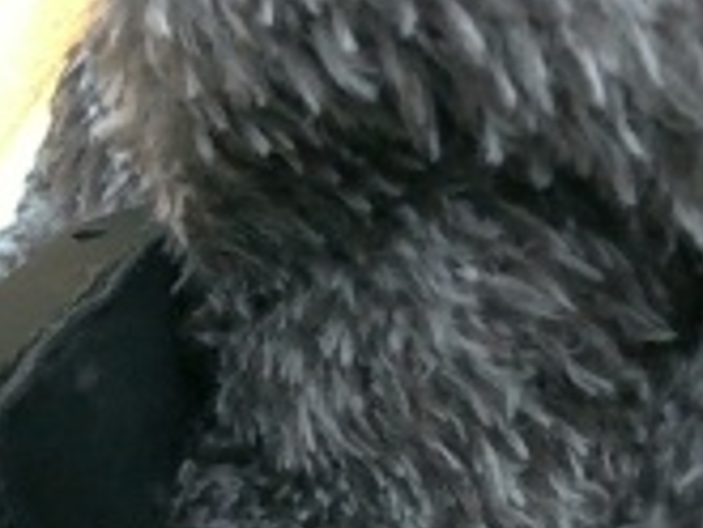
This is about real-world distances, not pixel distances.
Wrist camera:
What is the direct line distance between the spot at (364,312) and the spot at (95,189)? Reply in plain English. Measured in 3D, the distance from the spot at (364,312) to the spot at (95,189) is 4.1 centimetres.
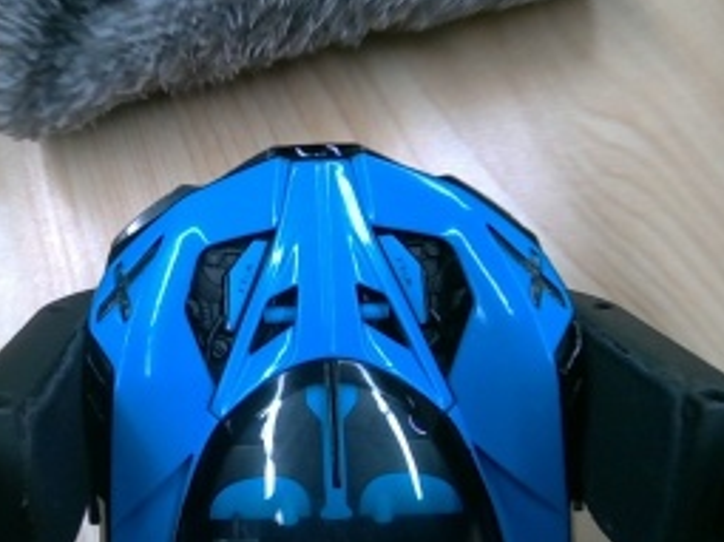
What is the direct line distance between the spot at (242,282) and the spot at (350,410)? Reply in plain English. Measured in 3D, the distance from the spot at (242,282) to the spot at (350,410) is 2.0 centimetres.
